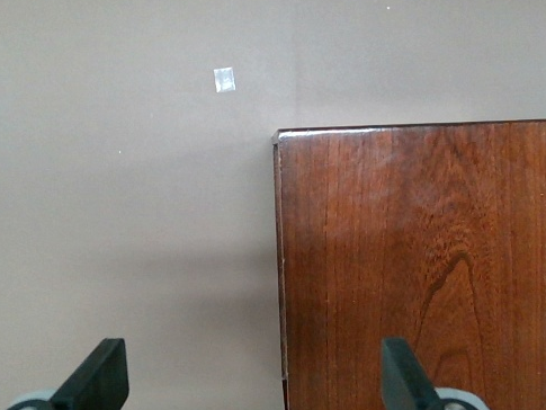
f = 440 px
The surface at (325, 358) appears at a camera distance of thirty-nine centimetres.
From the lens, the surface at (12, 291) is about fifty-eight centimetres away.
The surface at (71, 86) and the surface at (325, 358) sit about forty-five centimetres from each other.
From the lens, the surface at (356, 6) is about fifty-six centimetres away.
The Euclidean distance from the surface at (12, 291) to the surface at (356, 6) measures fifty-nine centimetres.
Measured in 3D, the distance from the surface at (534, 196) to the surface at (310, 166) is twenty centimetres.
In the comparison between the surface at (310, 166) and the surface at (71, 86), the closer to the camera is the surface at (310, 166).
